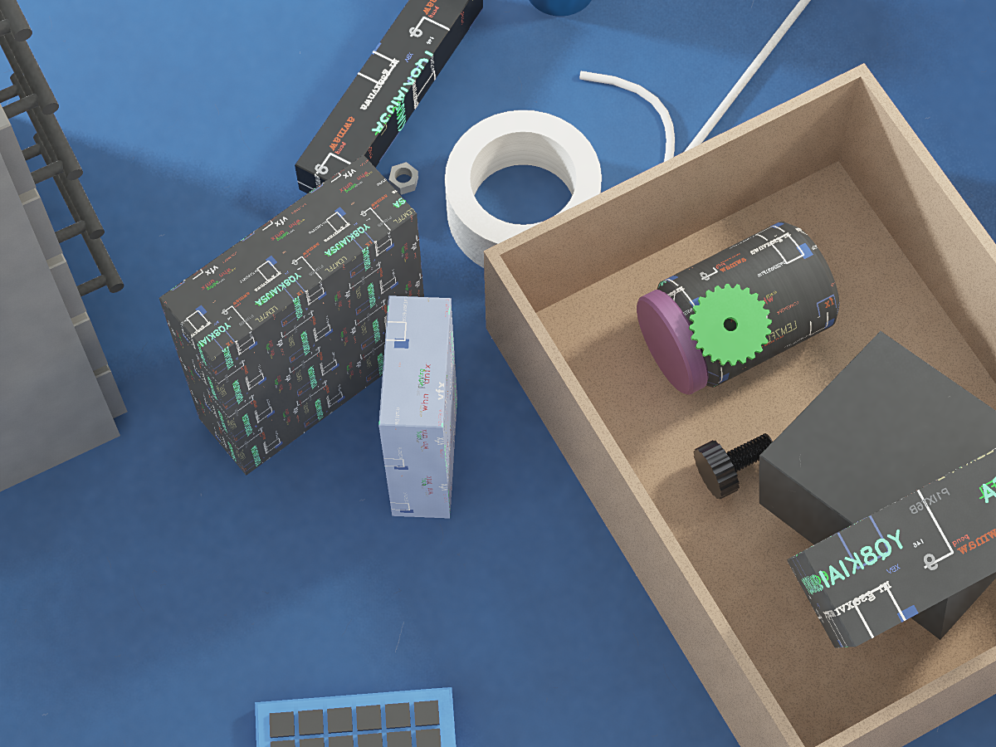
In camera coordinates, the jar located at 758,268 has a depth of 1.52 meters.
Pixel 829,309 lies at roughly 1.53 meters from the camera.
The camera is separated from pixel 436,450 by 1.42 meters.
